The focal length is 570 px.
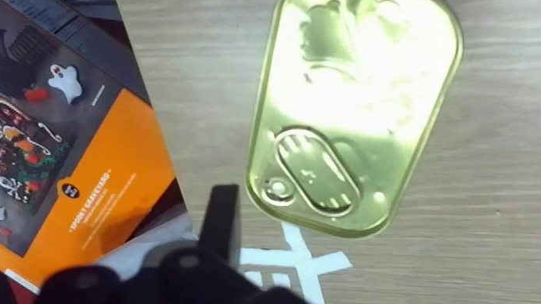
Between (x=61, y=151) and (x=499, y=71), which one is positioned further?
(x=61, y=151)

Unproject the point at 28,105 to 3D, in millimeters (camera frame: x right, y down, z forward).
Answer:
(-208, -41, 503)

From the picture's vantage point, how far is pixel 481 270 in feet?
0.97

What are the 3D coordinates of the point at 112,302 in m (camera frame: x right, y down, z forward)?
(-0.028, 0.027, 0.106)

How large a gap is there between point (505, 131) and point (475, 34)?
4.8cm

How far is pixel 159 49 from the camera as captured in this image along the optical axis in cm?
26.7

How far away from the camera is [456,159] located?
26.2cm

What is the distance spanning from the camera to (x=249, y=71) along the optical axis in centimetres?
26.2

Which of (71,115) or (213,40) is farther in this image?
(71,115)

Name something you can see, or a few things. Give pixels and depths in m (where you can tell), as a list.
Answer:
- orange box (50, 128): 0.511 m
- can (332, 112)

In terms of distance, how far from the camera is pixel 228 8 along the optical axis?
0.25 metres

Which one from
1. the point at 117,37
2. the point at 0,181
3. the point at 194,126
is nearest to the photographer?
the point at 194,126

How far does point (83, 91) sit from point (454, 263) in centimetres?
32.2

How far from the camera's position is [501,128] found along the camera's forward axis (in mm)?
247

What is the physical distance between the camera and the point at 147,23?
10.29 inches

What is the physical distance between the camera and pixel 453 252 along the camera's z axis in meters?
0.29

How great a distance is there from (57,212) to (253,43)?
0.40 m

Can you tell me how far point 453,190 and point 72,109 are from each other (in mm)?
337
